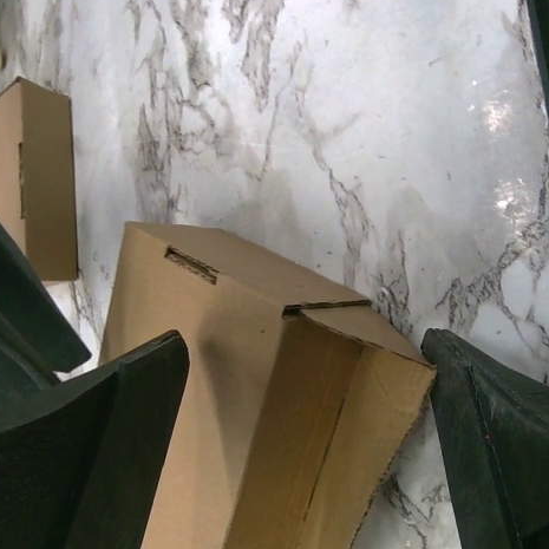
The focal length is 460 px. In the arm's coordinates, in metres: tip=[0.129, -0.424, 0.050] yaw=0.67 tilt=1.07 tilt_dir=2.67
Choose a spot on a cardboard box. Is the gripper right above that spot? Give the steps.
Cardboard box: pixel (10, 161)
Where the gripper would land: (305, 339)
Error right in the picture ≈ -0.251 m
Error up in the picture ≈ 0.107 m
Picture right, in the arm's axes = (cos(yaw), sin(yaw)) = (cos(0.67), sin(0.67)) = (0.784, 0.621)
Picture up, in the arm's axes = (-sin(yaw), cos(yaw)) = (-0.621, 0.784)
Move = error right × picture right + error up × picture up = -0.251 × (0.784, 0.621) + 0.107 × (-0.621, 0.784) = (-0.263, -0.072) m
Target = tip + move = (0.129, -0.424) + (-0.263, -0.072) = (-0.134, -0.496) m
Distance to move = √((-0.263)² + (-0.072)²) = 0.273 m
Lined up (within 0.02 m)? 0.273 ≥ 0.02, so no
